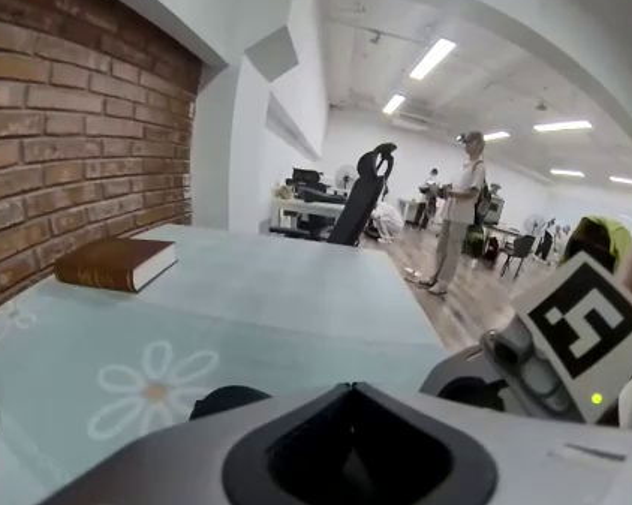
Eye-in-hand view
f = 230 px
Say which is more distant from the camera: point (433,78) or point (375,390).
point (433,78)
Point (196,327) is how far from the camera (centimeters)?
~29 cm
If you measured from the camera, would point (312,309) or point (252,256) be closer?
point (312,309)
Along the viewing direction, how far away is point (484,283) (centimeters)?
~252 cm
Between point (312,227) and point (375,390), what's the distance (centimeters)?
~229 cm
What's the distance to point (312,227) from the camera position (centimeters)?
~236 cm
